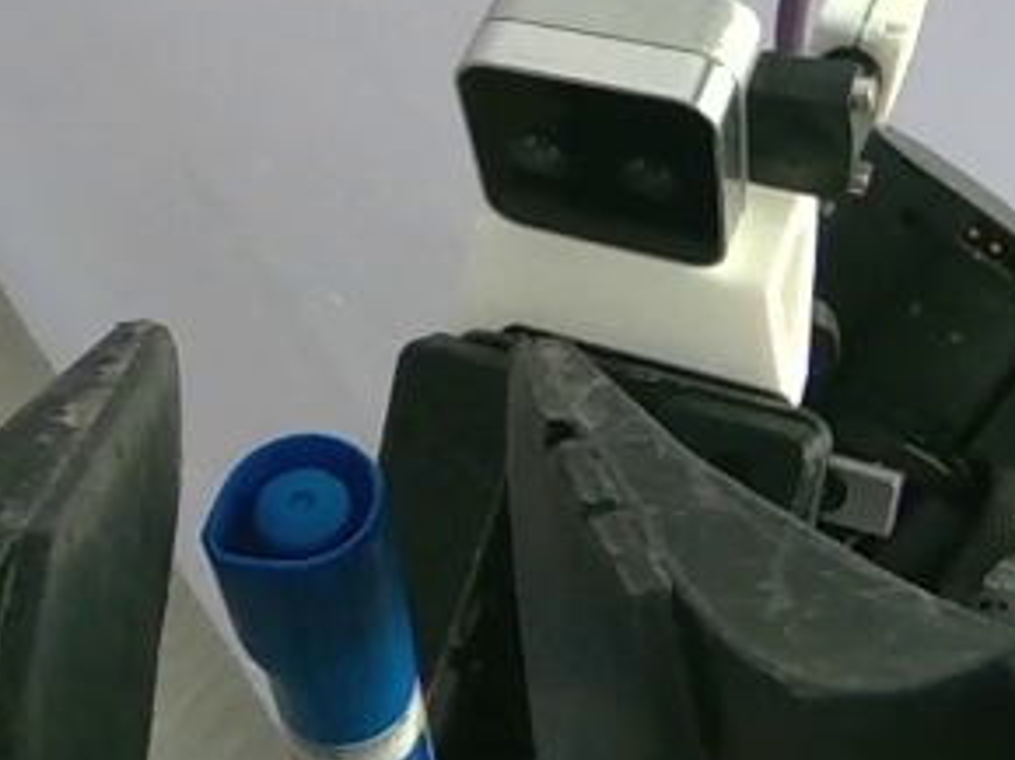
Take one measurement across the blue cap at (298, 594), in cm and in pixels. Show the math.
Physical size ≈ 1.6 cm
Edge pixels: (230, 609), (402, 572)
Size in pixels = √((402 − 230)² + (609 − 572)²) = 176 px
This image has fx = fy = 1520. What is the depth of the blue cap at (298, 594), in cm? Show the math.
Distance from the camera = focal length × physical size ÷ size in pixels = 1520 × 1.6 ÷ 176 = 13.8 cm
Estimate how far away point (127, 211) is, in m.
0.75
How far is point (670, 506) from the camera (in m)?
0.10
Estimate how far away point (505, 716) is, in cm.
22.1
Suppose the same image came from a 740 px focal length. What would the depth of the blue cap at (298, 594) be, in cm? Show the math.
Distance from the camera = focal length × physical size ÷ size in pixels = 740 × 1.6 ÷ 176 = 6.7 cm
